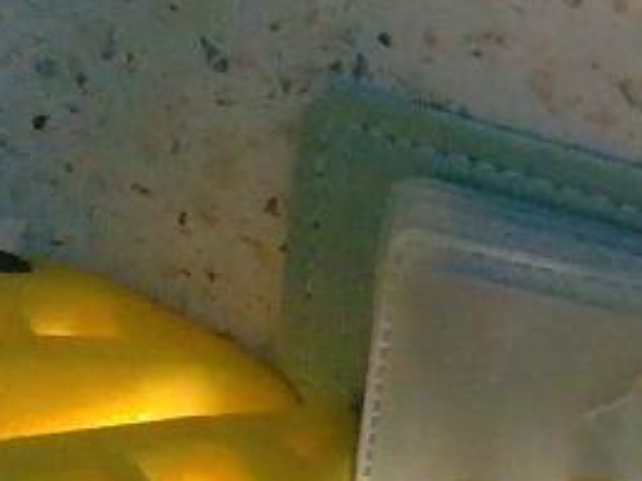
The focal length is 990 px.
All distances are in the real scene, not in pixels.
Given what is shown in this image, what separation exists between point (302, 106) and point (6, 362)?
0.127ft

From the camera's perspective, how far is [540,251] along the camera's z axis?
9.0 cm

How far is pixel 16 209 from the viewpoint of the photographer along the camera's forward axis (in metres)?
0.131

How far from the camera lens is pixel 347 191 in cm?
10.9

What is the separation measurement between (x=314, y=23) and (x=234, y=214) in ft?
0.084

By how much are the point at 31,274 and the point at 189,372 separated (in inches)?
0.88

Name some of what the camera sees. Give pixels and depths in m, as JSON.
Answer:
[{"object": "holder", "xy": [337, 216], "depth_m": 0.111}]

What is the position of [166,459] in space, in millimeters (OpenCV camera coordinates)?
(-14, 20, 96)

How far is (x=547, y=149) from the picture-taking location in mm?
97

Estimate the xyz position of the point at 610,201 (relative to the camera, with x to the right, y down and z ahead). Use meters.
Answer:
(0.029, -0.004, 0.096)

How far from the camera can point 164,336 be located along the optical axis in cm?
11.9

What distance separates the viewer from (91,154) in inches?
4.82

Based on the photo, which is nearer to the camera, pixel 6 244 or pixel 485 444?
pixel 485 444

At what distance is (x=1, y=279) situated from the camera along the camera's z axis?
0.119 m

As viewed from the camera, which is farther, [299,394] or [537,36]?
[299,394]

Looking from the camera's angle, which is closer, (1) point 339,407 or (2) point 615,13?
(2) point 615,13

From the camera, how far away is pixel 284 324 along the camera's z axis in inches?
4.72
